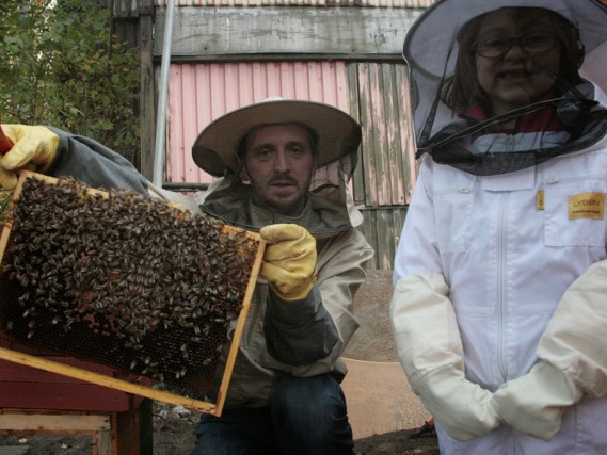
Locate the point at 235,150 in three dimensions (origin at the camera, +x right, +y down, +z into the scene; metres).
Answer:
(-0.33, -0.37, 3.04)

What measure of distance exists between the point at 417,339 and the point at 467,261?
32 cm

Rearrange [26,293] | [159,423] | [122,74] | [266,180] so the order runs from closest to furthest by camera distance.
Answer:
1. [26,293]
2. [266,180]
3. [159,423]
4. [122,74]

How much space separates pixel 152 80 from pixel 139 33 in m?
0.69

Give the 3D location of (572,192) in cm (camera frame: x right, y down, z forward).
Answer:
(84, -11, 202)

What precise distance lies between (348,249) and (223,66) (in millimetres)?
5578

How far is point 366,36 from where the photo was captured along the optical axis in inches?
316

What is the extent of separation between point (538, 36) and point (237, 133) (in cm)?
138

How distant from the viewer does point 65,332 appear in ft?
6.70

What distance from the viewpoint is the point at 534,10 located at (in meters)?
2.17

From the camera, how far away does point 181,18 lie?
25.6 feet

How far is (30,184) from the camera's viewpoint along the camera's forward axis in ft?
6.48

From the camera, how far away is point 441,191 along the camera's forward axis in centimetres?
225

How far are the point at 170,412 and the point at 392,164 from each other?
4.60 m

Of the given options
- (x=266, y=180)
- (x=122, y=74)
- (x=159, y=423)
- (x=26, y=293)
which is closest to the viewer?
(x=26, y=293)

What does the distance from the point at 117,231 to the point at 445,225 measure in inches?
43.1

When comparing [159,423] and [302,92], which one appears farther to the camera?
[302,92]

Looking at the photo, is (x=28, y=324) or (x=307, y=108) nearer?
(x=28, y=324)

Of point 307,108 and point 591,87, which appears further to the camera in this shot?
point 307,108

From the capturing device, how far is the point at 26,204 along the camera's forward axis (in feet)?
6.47

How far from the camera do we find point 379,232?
25.8ft

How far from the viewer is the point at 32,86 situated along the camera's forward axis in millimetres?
6035

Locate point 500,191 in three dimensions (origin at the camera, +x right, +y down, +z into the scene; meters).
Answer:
(0.66, -0.12, 2.13)
